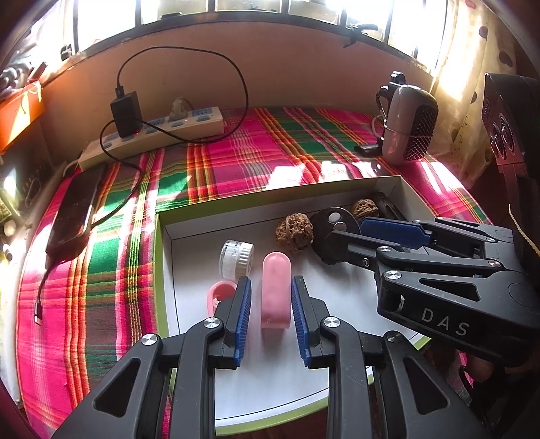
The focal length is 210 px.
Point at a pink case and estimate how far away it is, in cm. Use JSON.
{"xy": [276, 264], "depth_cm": 12.8}
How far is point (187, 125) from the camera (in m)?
0.26
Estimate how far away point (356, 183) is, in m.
0.18
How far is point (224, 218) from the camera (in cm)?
16.3
